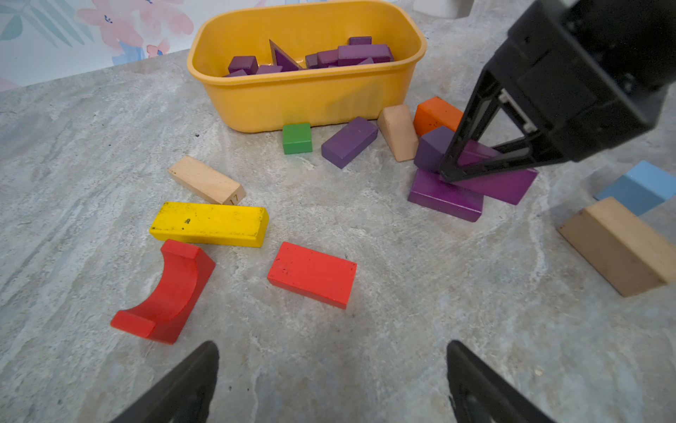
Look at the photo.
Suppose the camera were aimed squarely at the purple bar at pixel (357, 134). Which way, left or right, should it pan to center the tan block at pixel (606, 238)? Right
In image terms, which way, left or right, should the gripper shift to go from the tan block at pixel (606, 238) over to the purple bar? Left
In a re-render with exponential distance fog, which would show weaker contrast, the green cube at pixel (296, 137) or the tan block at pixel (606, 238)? The green cube
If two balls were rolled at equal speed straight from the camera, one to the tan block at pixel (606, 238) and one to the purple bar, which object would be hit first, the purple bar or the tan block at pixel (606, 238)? The tan block
